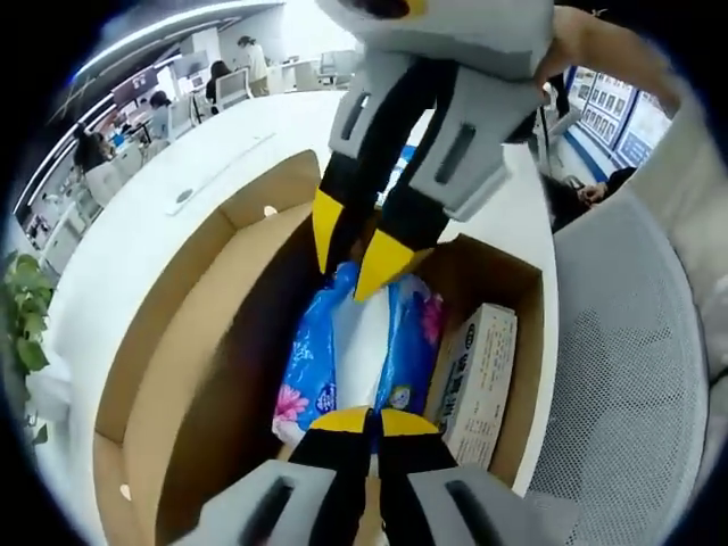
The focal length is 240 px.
Q1. Which is closer: the point at x=551, y=347, the small printed carton at x=472, y=381?
A1. the small printed carton at x=472, y=381

Q2. Tell me the distance between the camera and the soft blue plastic pack at x=353, y=353.
A2. approx. 13.5 cm

Q3. please estimate depth for the brown cardboard shoe box at x=171, y=341
A3. approx. 14.7 cm

Q4. How far is the point at x=266, y=331 from me, looking through this camera?
A4. approx. 13.2 cm

Q5. Checking: how far is the point at x=369, y=196 from my camera right now?
A5. approx. 11.5 cm

Q6. Which is nearer to the camera, would you say: the point at x=309, y=218 or the point at x=223, y=322?
A6. the point at x=223, y=322

Q7. I need to know which is nearer the camera, the point at x=221, y=271 or the point at x=250, y=425.
A7. the point at x=250, y=425

Q8. Now find how far the brown cardboard shoe box at x=171, y=341 is from the small printed carton at x=472, y=381.
A8. approx. 23.0 cm

